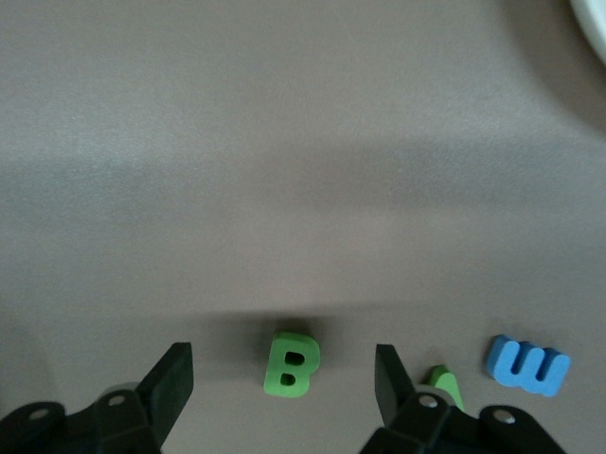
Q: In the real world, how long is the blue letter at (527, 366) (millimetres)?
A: Measured along its longest side, the blue letter at (527, 366) is about 39 millimetres.
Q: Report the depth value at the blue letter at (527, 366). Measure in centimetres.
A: The camera sees the blue letter at (527, 366) at a depth of 18.4 centimetres.
